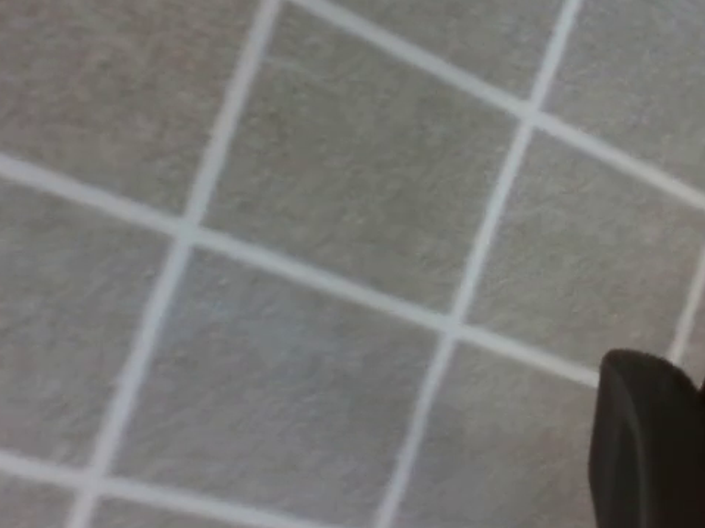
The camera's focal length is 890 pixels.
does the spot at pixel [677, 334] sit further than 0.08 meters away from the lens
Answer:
Yes.
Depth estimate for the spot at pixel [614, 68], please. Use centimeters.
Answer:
About 16 centimeters.
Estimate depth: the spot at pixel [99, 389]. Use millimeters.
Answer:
About 132 millimeters.
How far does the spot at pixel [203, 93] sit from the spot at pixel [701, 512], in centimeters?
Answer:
About 9 centimeters.
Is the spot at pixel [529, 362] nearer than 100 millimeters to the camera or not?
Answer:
No.
